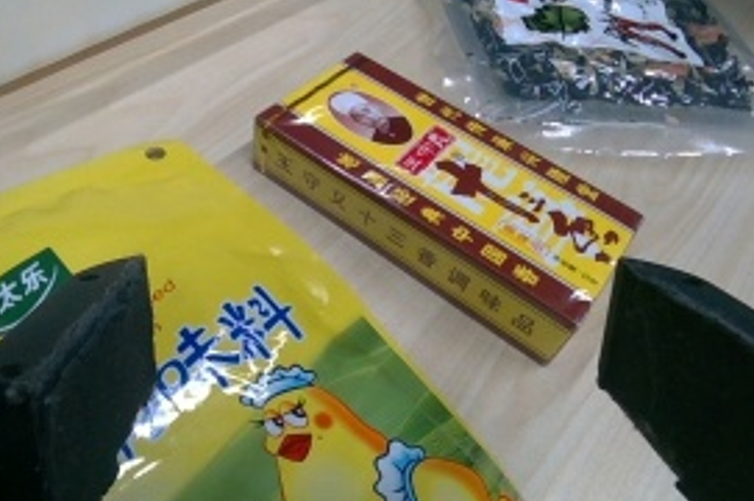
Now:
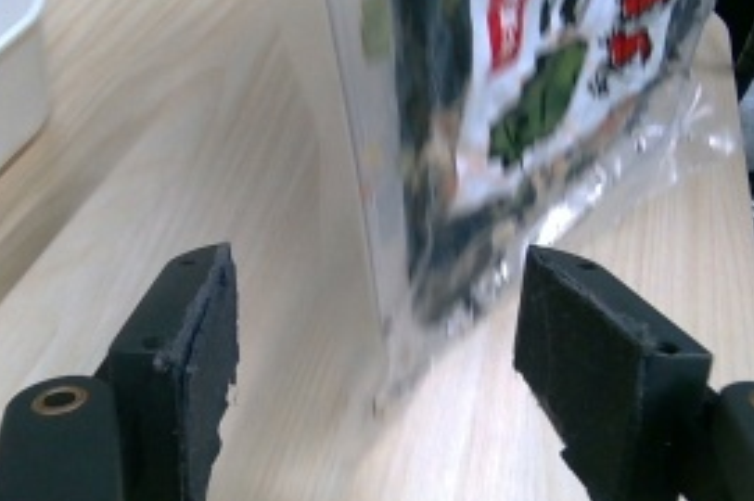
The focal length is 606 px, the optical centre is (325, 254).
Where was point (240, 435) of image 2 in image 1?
hidden
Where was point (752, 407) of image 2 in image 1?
on the gripper
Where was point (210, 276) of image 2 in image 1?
on the gripper
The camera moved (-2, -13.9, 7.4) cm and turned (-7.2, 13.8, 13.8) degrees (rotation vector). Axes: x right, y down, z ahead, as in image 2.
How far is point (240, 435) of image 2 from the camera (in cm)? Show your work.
Match in image 1: hidden, so can't triangulate
Depth ≈ 16.8 cm
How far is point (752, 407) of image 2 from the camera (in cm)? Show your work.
Match in image 1: it moves with the camera, so can't triangulate
Depth ≈ 6.3 cm
